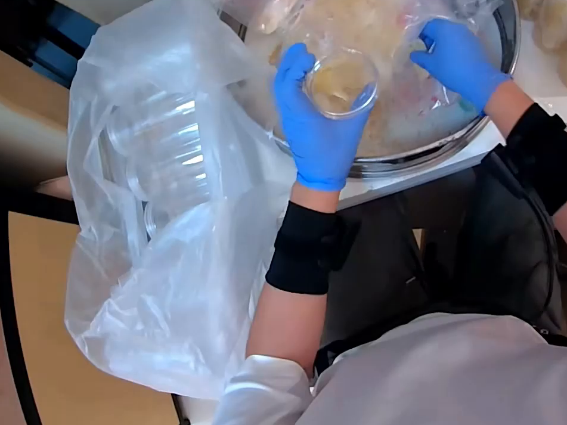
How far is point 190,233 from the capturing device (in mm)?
364

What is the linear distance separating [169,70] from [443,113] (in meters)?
0.37

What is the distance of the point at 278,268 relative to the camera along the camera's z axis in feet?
1.34

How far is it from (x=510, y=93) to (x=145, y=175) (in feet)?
1.66

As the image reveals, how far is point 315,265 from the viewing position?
1.287ft

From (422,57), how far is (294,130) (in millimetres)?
201

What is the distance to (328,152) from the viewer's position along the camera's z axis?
0.36 meters

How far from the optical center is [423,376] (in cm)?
28.2

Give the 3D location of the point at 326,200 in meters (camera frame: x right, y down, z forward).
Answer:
(0.046, -0.013, 0.390)

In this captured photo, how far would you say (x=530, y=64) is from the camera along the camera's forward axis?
16.68 inches

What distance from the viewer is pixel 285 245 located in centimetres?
40.9

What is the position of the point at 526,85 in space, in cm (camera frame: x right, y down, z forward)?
(35.7, -17.7, 42.8)

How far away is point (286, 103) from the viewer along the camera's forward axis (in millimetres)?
343

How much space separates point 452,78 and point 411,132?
0.12 metres

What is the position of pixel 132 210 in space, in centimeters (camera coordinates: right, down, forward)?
(-22.5, 0.2, 51.4)

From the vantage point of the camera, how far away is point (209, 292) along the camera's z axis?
14.99 inches
